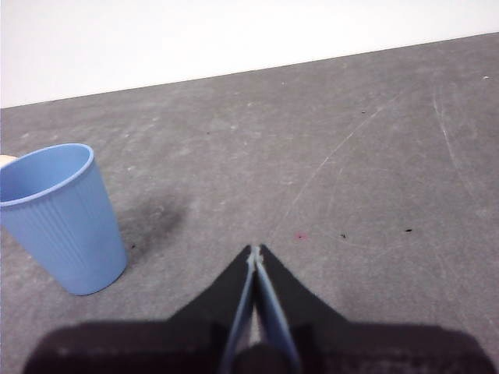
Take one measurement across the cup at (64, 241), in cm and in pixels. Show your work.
True size ≈ 12.1 cm
Opposite edges: (36, 150), (81, 295)
Size in the image = sqrt((81 - 36)^2 + (295 - 150)^2) = 152 px
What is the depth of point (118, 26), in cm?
69.6
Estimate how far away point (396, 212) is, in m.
0.305
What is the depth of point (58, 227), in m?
0.236
